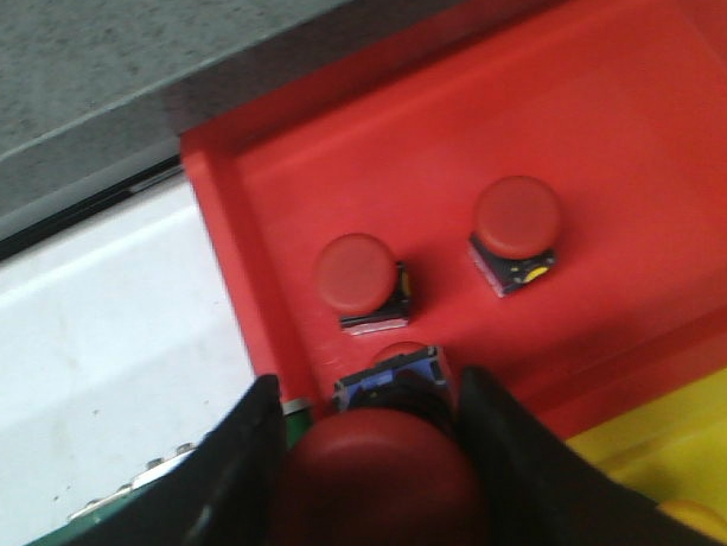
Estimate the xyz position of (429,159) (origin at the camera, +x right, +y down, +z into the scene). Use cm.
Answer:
(4.0, -6.8, 34.8)

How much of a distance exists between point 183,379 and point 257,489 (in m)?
0.26

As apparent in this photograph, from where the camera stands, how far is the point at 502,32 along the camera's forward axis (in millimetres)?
359

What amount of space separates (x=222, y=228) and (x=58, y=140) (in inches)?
3.50

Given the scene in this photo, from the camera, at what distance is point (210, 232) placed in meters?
0.33

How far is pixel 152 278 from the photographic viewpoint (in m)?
0.36

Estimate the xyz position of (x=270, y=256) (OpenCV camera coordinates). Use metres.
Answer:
(-0.055, -0.009, 0.344)

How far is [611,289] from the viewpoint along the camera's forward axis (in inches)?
12.40

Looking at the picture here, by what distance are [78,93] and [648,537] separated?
11.86 inches

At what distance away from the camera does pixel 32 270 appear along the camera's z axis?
371 millimetres

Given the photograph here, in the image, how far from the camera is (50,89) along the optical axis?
0.945 feet

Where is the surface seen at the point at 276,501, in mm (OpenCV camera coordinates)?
(-14, 36, 93)

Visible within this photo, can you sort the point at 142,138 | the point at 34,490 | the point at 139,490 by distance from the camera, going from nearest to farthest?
the point at 139,490 < the point at 142,138 < the point at 34,490

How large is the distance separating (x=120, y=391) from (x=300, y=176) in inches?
6.42

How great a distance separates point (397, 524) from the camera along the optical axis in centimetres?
8.6

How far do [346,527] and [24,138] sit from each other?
271 mm

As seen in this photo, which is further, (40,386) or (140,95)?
(40,386)

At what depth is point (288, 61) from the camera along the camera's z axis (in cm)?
29.5

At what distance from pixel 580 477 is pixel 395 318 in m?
0.23

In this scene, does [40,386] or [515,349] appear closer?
[515,349]

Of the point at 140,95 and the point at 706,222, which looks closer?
the point at 140,95

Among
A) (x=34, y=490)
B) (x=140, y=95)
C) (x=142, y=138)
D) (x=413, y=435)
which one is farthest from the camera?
(x=34, y=490)

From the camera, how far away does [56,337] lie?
357 mm
